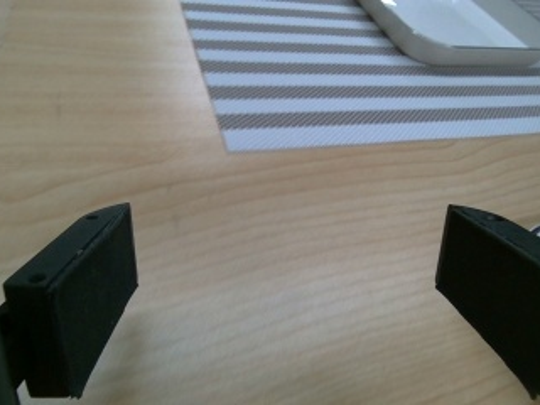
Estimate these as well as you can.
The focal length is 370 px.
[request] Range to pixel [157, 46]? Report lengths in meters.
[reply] 0.206 meters
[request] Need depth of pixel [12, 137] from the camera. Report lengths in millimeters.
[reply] 147 millimeters
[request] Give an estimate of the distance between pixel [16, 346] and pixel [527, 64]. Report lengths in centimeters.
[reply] 36.5 centimeters
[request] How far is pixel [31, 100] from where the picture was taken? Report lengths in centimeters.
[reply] 16.1 centimeters
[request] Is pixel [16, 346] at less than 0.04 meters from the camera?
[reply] Nope
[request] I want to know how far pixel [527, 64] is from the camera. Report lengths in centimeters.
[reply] 29.5 centimeters
